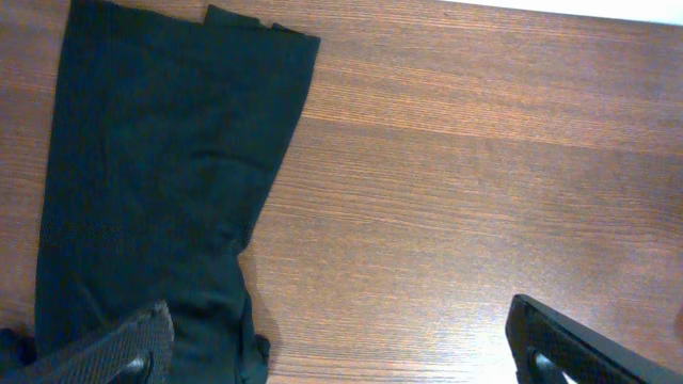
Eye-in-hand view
- Operator check: the long black garment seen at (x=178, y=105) left or right of TCP?
- left
- How far does the TCP still need to travel forward to reach the level of the long black garment in m?
- 0.29 meters
